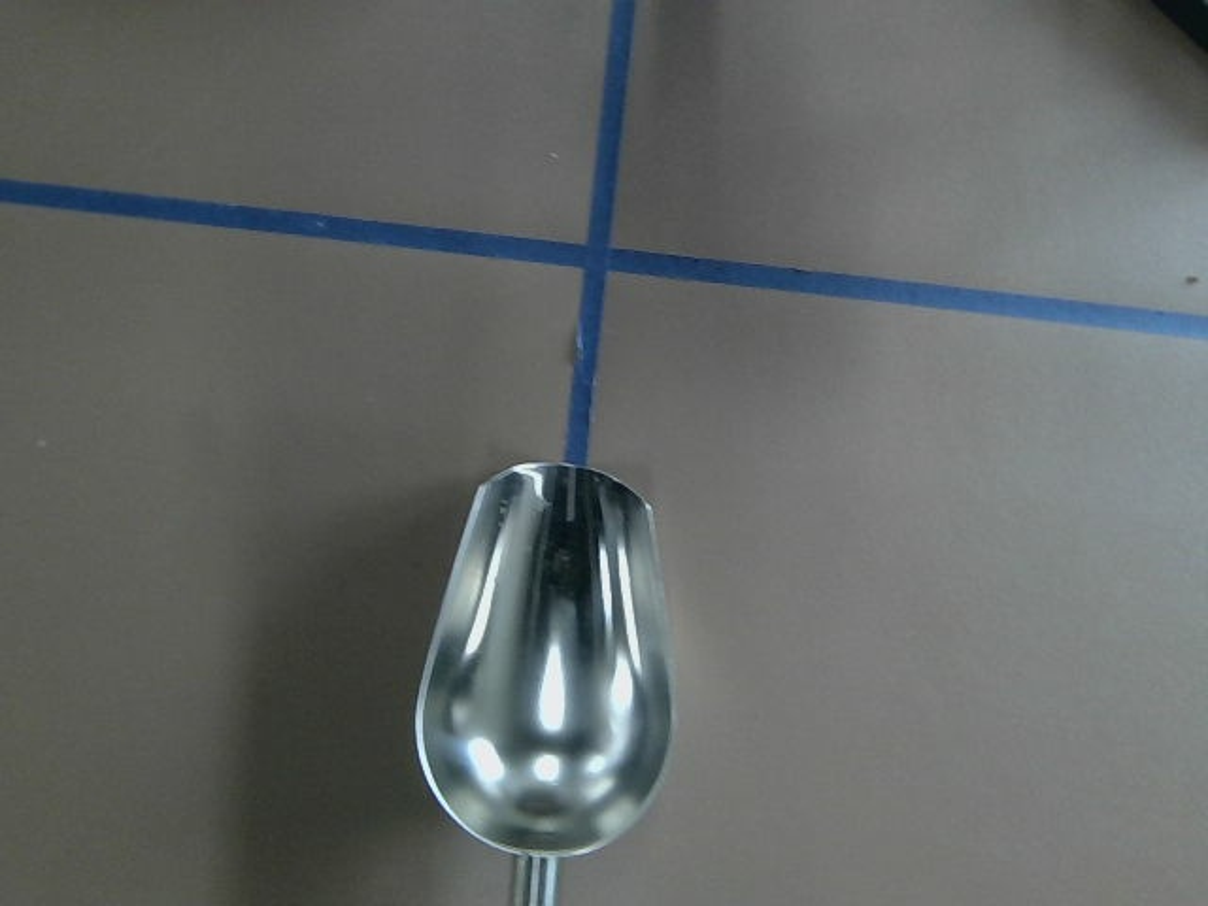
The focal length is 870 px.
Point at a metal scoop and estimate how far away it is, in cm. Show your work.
Pixel: (542, 716)
Edges: (421, 685), (669, 685)
Apparent size = 669 - 421 = 248 px
Real size ≈ 9.7 cm
Depth = focal length · real size / apparent size = 870 · 9.7 / 248 = 34.0 cm
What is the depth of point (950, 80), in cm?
38.5
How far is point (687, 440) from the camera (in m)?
0.379
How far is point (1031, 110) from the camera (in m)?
0.385
